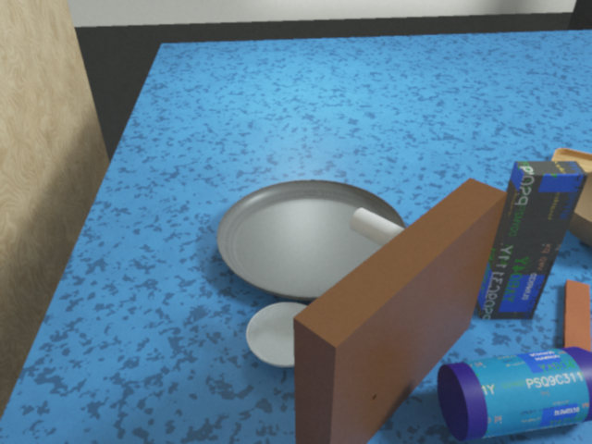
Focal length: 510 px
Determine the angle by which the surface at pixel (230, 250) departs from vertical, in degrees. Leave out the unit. 60
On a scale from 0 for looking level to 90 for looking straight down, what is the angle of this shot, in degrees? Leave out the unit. 37
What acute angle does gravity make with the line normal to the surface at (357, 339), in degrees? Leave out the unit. 90
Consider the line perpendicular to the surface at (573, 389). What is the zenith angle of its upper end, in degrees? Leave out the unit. 39
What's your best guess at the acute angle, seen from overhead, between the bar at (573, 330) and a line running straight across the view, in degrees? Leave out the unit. 66
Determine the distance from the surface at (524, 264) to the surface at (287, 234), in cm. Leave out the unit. 26.6
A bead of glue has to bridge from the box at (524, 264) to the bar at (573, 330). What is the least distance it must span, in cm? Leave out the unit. 2.8
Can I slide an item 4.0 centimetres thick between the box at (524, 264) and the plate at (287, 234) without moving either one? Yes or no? Yes
